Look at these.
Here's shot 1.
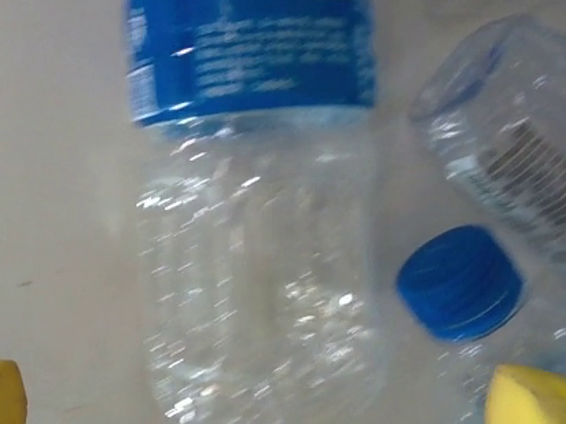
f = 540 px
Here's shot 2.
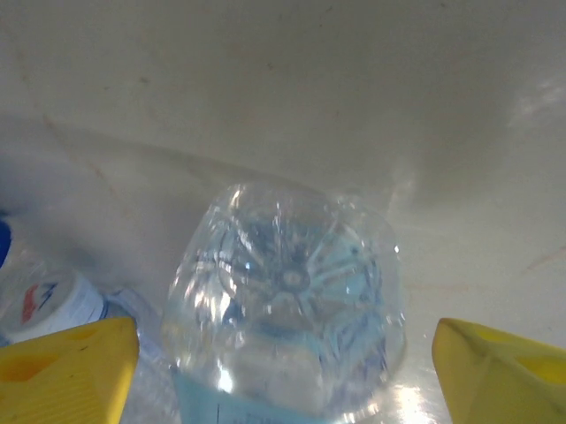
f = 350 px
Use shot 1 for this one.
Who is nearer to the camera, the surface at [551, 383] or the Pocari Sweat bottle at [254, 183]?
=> the surface at [551, 383]
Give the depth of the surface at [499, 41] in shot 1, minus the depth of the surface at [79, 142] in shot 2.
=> 3.6 cm
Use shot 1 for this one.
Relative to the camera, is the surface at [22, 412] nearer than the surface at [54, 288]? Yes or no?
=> yes
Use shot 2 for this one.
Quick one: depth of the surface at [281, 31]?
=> 7.8 cm
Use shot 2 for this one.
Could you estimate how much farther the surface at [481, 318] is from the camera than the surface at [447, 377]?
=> 4.4 cm
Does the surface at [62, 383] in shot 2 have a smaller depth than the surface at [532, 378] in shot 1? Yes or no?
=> yes
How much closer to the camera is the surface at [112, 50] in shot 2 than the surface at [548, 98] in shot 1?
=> 5.6 cm
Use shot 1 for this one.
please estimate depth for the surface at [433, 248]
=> 16.1 cm
